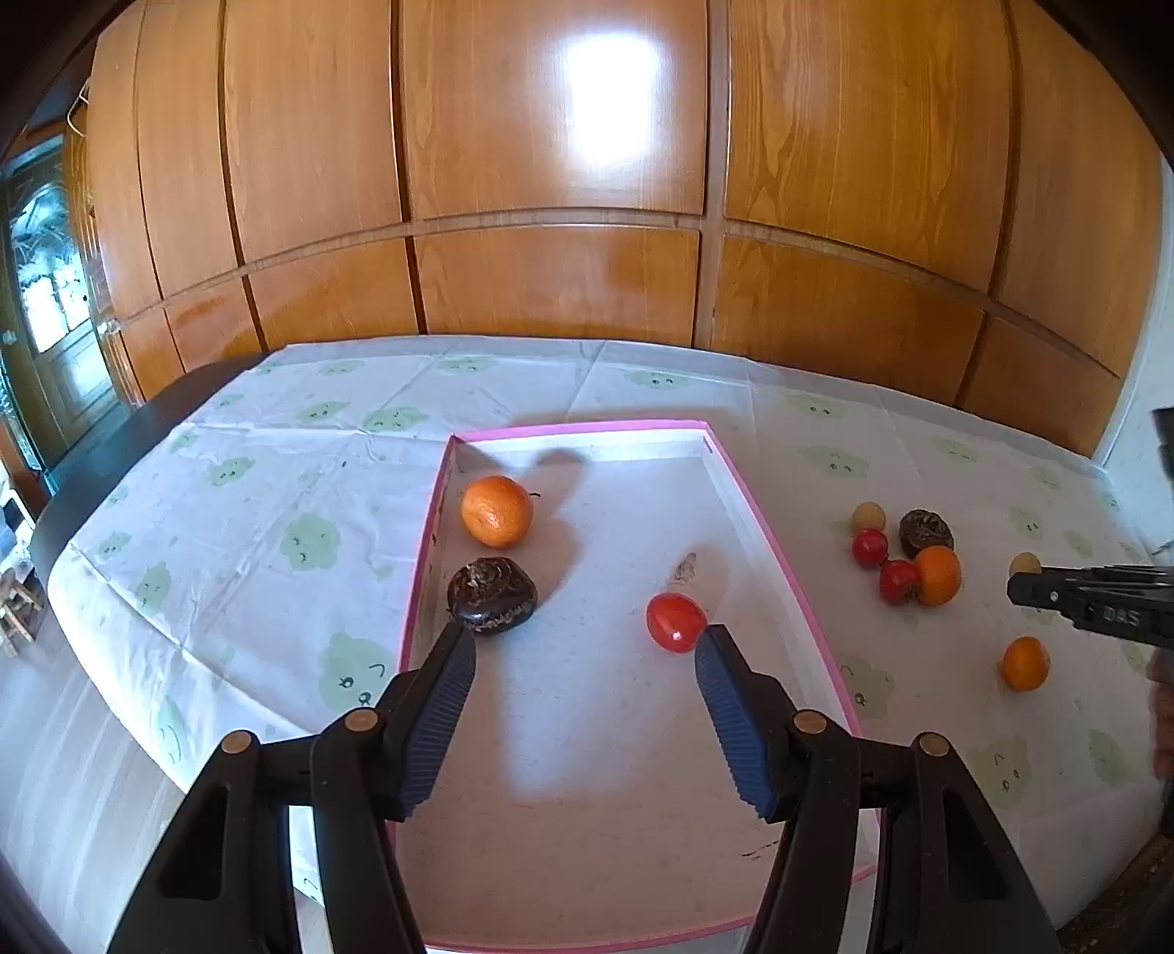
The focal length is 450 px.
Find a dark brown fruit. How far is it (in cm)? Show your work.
Location: (491, 594)
Edges: (453, 617), (527, 575)
Span in the image = √((527 - 453)² + (617 - 575)²) = 85 px
True span ≈ 4.2 cm
Depth = focal length · true span / span in the image = 450 · 4.2 / 85 = 22.2 cm
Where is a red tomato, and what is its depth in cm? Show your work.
Location: (674, 621)
Edges: (659, 644), (687, 597)
Span in the image = √((687 - 659)² + (644 - 597)²) = 55 px
True span ≈ 2.6 cm
Depth = focal length · true span / span in the image = 450 · 2.6 / 55 = 21.3 cm
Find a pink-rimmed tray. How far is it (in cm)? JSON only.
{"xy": [585, 816], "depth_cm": 15.3}
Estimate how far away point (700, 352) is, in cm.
49.2
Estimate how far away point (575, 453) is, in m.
0.323
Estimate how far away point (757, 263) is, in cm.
43.0
